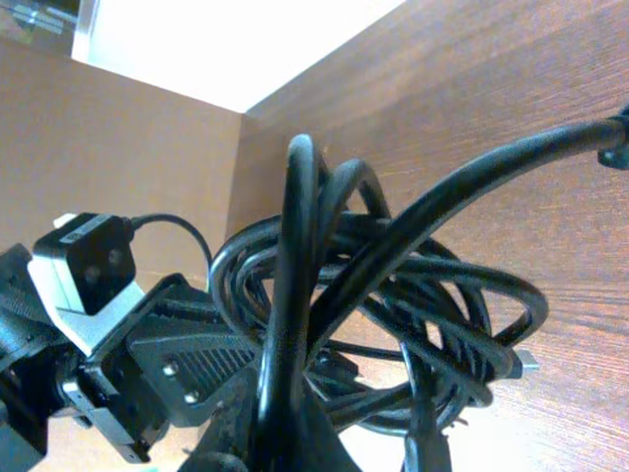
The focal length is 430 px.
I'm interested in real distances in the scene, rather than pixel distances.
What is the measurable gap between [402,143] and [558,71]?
187 mm

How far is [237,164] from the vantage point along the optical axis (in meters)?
1.00

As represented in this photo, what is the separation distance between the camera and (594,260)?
1.153ft

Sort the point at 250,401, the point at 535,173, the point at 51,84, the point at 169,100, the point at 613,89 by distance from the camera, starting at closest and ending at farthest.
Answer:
the point at 250,401, the point at 613,89, the point at 535,173, the point at 51,84, the point at 169,100

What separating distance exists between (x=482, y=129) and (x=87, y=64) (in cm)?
79.5

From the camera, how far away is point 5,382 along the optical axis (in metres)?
0.25

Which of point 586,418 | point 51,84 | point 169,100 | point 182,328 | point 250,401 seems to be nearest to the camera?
point 250,401

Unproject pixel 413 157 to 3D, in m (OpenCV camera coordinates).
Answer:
(0.119, -0.095, 0.531)

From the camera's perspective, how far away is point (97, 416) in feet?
0.68

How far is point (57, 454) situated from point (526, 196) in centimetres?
90.6

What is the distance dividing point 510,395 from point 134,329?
1.072ft

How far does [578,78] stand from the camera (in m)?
0.39

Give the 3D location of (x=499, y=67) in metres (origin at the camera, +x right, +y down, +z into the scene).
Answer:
(0.190, -0.173, 0.453)

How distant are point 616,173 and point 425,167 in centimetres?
19.8

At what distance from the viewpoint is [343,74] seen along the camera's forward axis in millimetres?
689

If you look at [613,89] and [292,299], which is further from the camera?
[613,89]

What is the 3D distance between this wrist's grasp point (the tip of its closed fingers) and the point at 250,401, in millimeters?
21

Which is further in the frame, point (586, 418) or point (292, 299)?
point (586, 418)

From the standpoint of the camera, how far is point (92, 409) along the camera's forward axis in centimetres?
20.4

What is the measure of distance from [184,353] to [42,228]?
75.2cm

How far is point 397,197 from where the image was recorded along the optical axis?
54.3 centimetres

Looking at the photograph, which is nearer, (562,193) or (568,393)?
(568,393)

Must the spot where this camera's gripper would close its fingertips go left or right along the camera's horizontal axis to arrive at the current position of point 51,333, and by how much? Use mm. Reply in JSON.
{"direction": "left", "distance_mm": 156}

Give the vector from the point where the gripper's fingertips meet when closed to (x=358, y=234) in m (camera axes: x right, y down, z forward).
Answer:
(0.019, -0.035, 0.010)

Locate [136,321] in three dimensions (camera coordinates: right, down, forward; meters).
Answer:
(-0.097, 0.047, 0.225)

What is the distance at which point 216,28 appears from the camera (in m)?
0.70

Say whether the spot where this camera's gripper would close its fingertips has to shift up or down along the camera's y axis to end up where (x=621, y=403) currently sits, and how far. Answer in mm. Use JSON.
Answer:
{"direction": "down", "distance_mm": 84}
